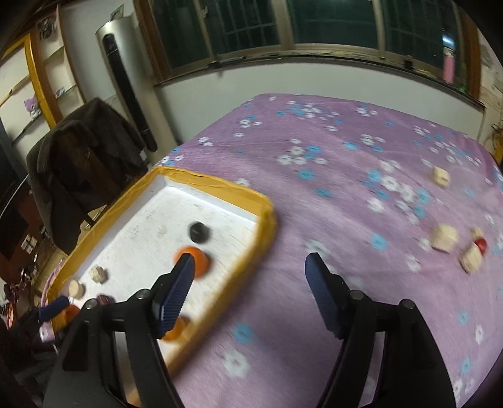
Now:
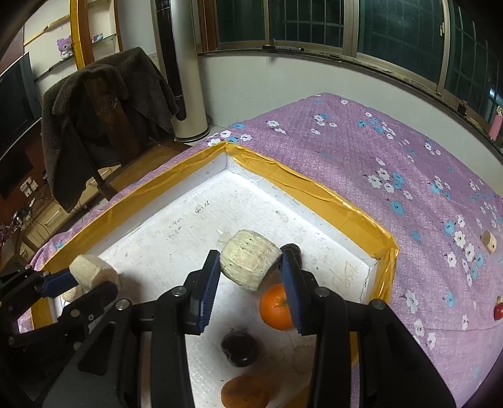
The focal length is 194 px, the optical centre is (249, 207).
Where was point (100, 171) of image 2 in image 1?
[90, 214]
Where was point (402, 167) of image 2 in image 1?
[318, 139]
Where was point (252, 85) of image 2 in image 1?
[209, 102]
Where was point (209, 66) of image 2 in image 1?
[166, 94]
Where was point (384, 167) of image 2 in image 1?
[298, 144]
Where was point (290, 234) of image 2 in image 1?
[203, 218]
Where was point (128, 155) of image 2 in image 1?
[109, 194]
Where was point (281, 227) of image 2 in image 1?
[197, 215]
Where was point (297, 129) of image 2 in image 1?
[222, 138]
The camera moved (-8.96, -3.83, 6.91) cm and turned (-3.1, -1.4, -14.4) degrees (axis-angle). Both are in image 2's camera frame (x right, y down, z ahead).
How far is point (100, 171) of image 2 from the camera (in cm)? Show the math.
In image 1: (90, 214)
Lens distortion: too large to triangulate
Estimated depth ≈ 66.2 cm
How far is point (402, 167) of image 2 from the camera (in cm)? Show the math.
In image 1: (318, 139)
Lens distortion: too large to triangulate
Estimated depth ≈ 23.8 cm
